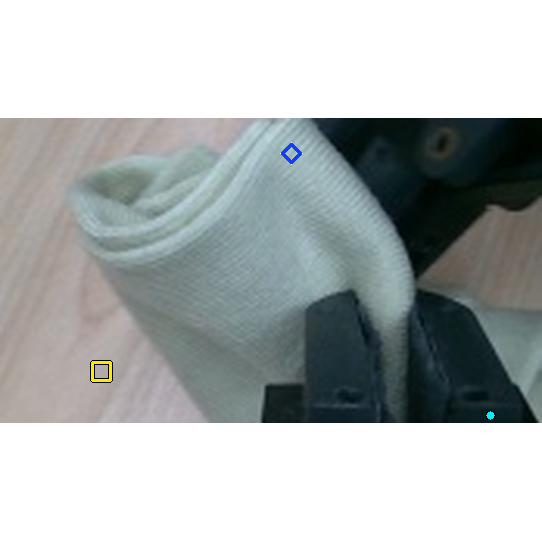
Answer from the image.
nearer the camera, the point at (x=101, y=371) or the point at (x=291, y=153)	The point at (x=291, y=153).
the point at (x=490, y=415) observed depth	7 cm.
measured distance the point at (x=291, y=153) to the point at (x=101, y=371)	9 cm.
